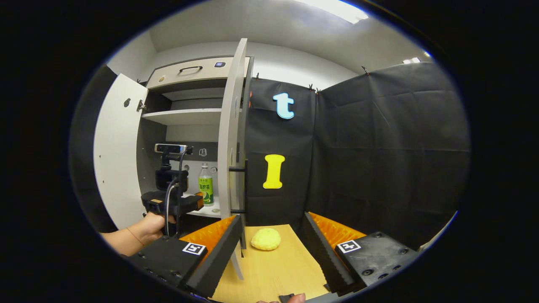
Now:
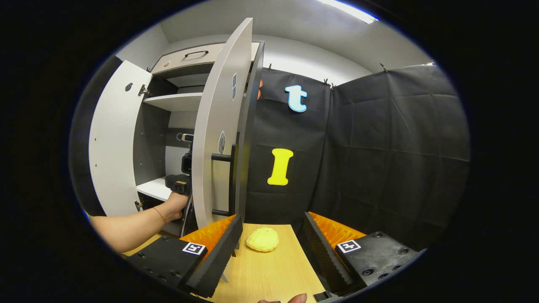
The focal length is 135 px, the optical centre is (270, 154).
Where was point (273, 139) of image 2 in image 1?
[265, 146]
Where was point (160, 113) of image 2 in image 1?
[157, 127]
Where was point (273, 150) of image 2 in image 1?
[266, 157]
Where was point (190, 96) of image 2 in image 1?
[189, 112]
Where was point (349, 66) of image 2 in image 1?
[333, 69]
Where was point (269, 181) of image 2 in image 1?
[265, 185]
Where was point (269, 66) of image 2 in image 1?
[257, 75]
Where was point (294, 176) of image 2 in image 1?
[287, 179]
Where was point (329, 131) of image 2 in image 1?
[316, 134]
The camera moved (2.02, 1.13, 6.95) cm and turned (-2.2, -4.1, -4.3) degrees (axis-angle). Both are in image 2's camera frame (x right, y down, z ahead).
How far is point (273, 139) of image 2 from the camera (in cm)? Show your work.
In image 1: (265, 146)
Lens distortion: small
Without the rotation = (265, 146) rotated by (2.2, 4.1, 4.3) degrees = (275, 141)
Disparity in x = 275 − 273 = 2 px, too small to triangulate
Estimated depth ≈ 100.9 cm
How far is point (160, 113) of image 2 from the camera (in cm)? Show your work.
In image 1: (157, 127)
Lens distortion: too large to triangulate
Estimated depth ≈ 51.7 cm
